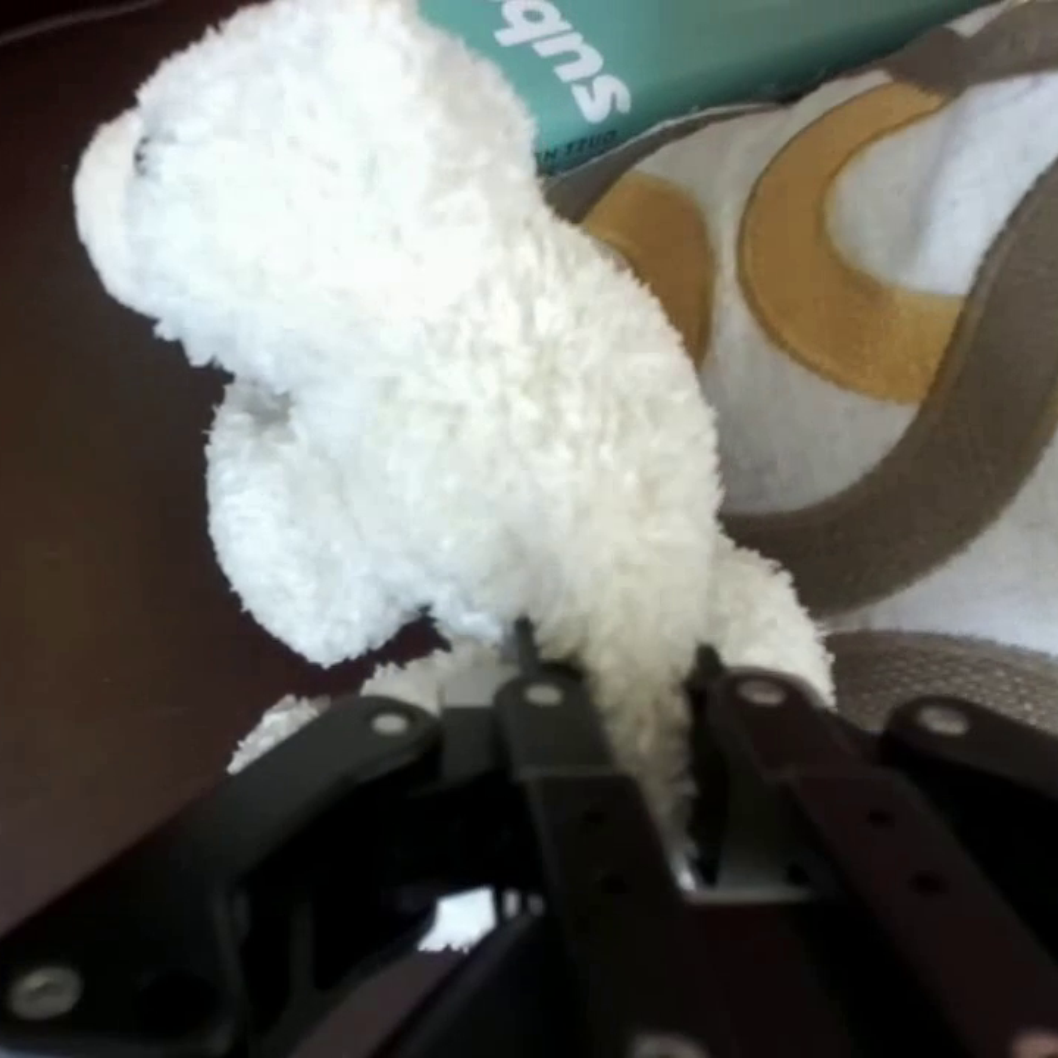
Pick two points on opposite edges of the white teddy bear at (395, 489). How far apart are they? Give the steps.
True size ≈ 8.0 cm
Endpoints: (238, 597), (661, 308)
Apparent size = √((661 − 238)² + (597 − 308)²) = 512 px
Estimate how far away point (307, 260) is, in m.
0.148
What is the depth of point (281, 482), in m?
0.170
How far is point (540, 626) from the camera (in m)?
0.146
